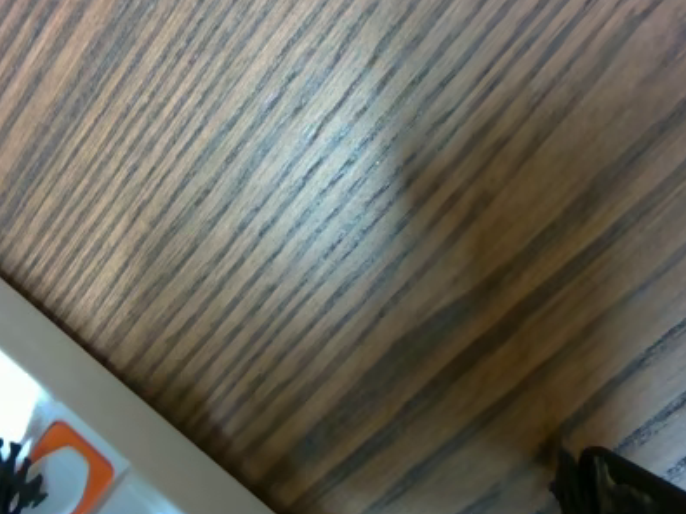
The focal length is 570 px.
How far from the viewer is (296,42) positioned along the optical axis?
0.10m

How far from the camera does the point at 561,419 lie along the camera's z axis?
0.10 meters

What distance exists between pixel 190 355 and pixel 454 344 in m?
0.05

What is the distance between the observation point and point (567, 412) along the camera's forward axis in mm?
103

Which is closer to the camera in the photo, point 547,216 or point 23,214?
point 547,216

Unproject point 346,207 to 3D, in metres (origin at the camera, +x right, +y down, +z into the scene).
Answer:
(0.000, -0.009, 0.106)

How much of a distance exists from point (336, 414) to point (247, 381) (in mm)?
19

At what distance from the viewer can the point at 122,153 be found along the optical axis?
4.46 inches

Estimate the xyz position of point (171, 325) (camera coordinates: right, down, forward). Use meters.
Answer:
(-0.036, 0.014, 0.116)

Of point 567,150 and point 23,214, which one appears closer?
point 567,150

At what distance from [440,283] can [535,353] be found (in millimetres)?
21

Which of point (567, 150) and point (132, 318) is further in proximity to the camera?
point (132, 318)

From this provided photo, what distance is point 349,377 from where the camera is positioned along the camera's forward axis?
0.11m

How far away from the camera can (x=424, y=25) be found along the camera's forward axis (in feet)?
0.33

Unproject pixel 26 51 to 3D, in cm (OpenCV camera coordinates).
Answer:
(-6.7, -4.4, 11.5)

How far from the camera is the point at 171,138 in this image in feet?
0.36

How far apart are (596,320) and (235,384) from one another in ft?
0.23

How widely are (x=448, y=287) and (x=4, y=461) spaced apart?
0.08 m

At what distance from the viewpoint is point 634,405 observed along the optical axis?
3.95 inches

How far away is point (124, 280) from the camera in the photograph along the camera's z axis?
0.12 meters

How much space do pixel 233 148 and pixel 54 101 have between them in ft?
0.14
